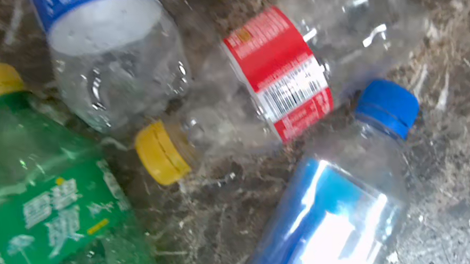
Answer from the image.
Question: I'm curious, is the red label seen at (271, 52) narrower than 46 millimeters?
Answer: yep

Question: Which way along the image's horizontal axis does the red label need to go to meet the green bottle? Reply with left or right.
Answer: left

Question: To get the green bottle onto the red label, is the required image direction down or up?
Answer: up

